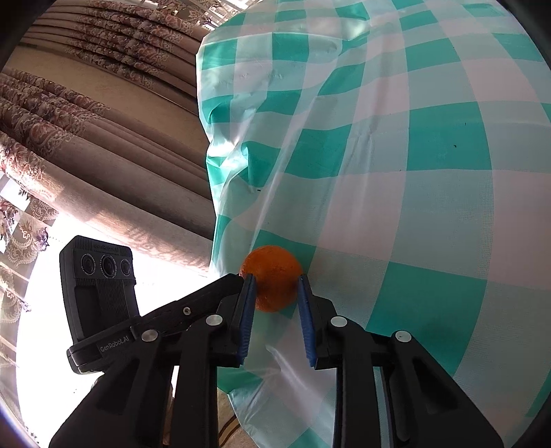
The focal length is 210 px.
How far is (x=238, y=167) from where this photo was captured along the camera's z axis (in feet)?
0.939

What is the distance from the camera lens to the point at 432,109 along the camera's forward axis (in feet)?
0.333

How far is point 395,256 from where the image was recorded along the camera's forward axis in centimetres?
10.2

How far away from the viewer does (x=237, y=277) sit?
0.128 metres

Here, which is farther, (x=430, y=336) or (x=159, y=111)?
(x=159, y=111)

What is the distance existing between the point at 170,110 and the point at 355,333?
0.947 m

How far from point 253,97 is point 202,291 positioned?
0.290m

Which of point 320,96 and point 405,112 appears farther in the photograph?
point 320,96

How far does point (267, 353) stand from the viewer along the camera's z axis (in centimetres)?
14.5

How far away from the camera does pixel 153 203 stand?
41.4 cm

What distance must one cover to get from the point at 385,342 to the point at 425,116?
0.143 m

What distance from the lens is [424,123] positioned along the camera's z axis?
0.348 feet

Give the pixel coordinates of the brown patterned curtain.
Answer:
(86, 113)

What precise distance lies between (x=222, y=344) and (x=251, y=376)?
0.104 metres

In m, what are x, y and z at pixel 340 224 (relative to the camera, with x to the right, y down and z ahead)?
(0.043, -0.003, 0.141)

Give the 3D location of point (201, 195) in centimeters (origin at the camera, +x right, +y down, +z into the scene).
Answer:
(-20.0, -8.8, 53.8)

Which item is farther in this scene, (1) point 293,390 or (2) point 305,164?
(2) point 305,164

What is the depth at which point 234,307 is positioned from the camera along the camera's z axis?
3.63 inches
